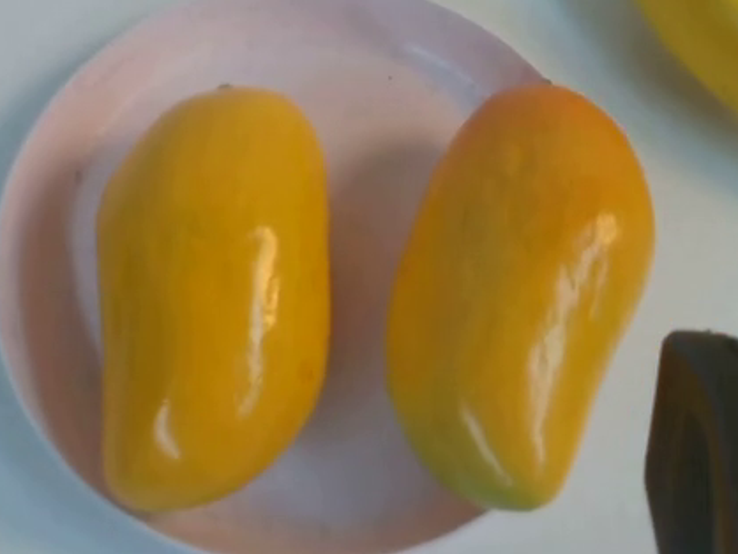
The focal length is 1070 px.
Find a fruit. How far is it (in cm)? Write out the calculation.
Pixel: (530, 246)
Edges: (437, 477), (590, 103)
Apparent size = sqrt((590 - 437)^2 + (477 - 103)^2) = 404 px
Actual size ≈ 10.5 cm
Depth = focal length * actual size / apparent size = 1070 * 10.5 / 404 = 27.8 cm
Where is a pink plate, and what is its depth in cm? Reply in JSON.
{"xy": [385, 69], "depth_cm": 35.8}
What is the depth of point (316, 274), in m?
0.294
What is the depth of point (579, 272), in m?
0.259
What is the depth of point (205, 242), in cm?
27.4
